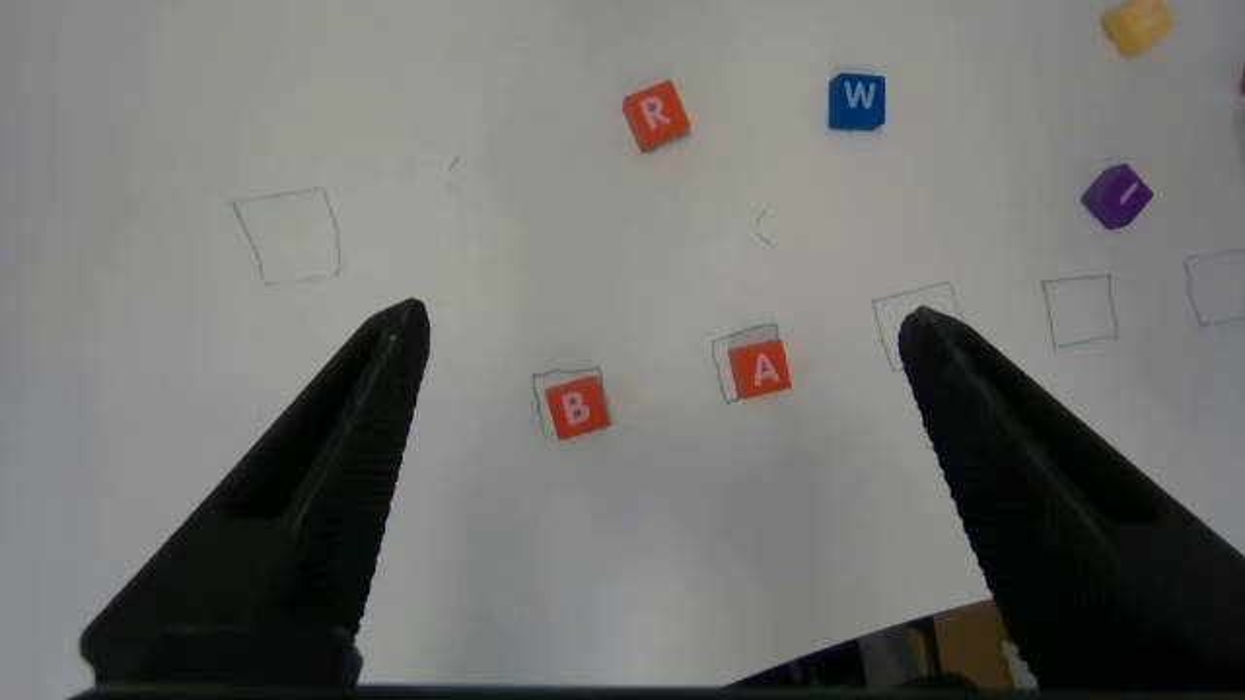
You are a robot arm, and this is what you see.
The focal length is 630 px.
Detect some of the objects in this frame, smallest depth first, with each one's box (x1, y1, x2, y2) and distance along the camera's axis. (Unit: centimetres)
1. red letter block: [547, 377, 609, 439], 35.6 cm
2. red letter block: [622, 82, 691, 152], 36.0 cm
3. red letter block: [729, 340, 792, 399], 37.0 cm
4. blue letter block: [829, 74, 885, 130], 37.8 cm
5. purple letter block: [1082, 163, 1154, 229], 40.4 cm

